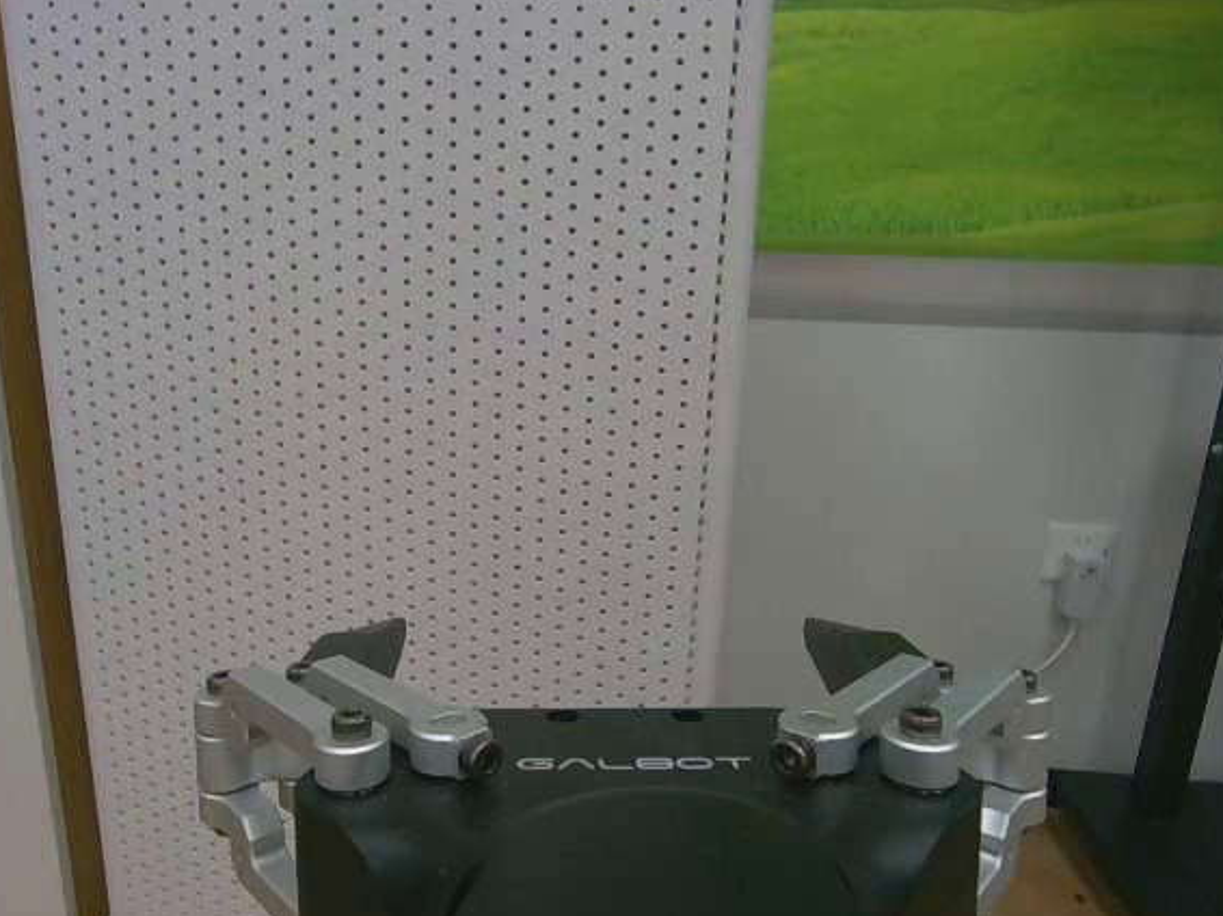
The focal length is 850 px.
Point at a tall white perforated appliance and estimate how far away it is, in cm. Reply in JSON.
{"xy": [390, 184], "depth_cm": 59.6}
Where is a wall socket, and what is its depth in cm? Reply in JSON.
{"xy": [1070, 536], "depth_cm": 112.0}
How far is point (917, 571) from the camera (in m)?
1.163
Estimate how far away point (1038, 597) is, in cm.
115.1
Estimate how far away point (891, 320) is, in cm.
108.3
